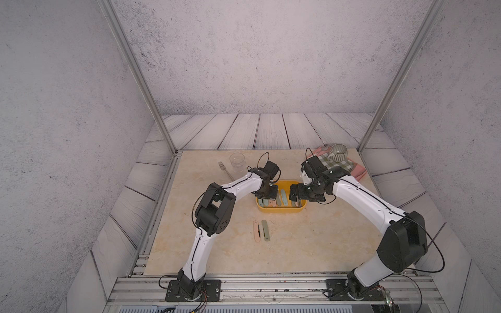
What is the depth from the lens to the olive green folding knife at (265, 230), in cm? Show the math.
Edges: (263, 219), (267, 241)
Physical size ≈ 9.8 cm
Size in pixels = √((267 − 263)² + (241 − 219)²) = 22 px
Focal length ≈ 200 px
Distance = focal length × physical size ÷ size in pixels = 200 × 9.8 ÷ 22 = 89.1 cm
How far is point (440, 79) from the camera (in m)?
0.727
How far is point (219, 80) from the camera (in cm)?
94.5
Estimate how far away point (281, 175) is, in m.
0.862
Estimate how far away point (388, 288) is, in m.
0.753
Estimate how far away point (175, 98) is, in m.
1.003
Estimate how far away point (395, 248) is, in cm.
43.4
